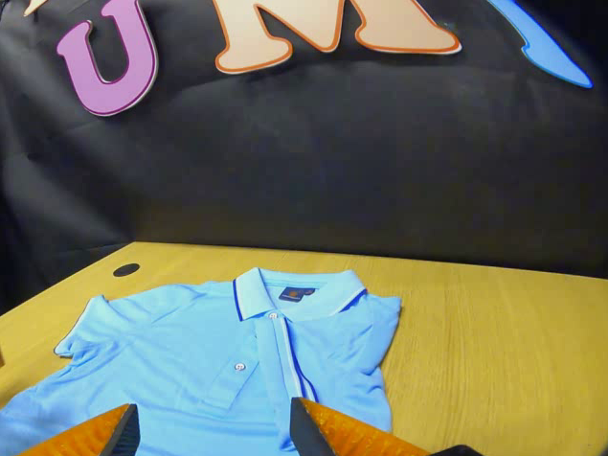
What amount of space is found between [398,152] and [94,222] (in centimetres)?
66.7

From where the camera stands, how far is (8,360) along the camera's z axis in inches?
8.88

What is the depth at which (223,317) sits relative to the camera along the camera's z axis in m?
0.34

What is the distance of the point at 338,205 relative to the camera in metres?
0.47

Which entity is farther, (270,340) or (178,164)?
(178,164)

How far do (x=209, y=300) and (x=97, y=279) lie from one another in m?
0.27

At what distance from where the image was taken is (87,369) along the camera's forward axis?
9.08 inches

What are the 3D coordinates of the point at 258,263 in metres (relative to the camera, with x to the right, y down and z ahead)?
(-0.073, 0.066, 0.494)

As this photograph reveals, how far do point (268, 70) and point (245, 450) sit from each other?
1.670 ft

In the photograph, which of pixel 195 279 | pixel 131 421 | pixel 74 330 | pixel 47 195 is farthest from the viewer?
pixel 47 195

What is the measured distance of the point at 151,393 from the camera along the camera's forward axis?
21.0 cm

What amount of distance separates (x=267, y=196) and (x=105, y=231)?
427 mm

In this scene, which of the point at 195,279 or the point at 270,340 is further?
the point at 195,279

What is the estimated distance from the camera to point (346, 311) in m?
0.33

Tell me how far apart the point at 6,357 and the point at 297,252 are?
50.6cm

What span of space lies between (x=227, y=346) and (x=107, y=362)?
0.14 metres

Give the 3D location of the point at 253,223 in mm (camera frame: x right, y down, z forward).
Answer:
(-87, -9, 526)

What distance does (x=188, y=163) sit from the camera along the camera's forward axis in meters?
0.50

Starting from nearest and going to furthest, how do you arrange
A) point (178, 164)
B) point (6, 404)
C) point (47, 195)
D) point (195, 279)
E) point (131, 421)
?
1. point (131, 421)
2. point (6, 404)
3. point (195, 279)
4. point (178, 164)
5. point (47, 195)

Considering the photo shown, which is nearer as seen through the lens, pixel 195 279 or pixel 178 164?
pixel 195 279

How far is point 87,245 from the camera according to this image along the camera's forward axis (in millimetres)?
626

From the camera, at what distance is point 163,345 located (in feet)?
0.94

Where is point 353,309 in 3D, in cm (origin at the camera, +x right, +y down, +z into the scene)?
(5.9, 10.0, 33.0)
